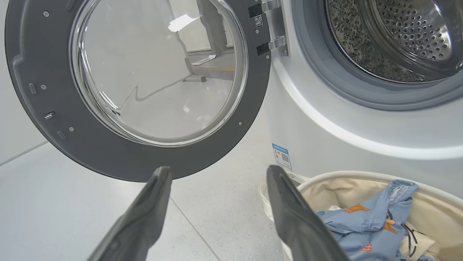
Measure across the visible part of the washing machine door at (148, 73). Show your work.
Actual span ~ 46.5 cm
Opposite edges: (9, 73), (269, 73)
Span in pixels = 269 - 9 = 260 px
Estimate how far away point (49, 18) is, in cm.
34.1
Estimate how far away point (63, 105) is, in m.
0.384
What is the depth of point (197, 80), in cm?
45.4
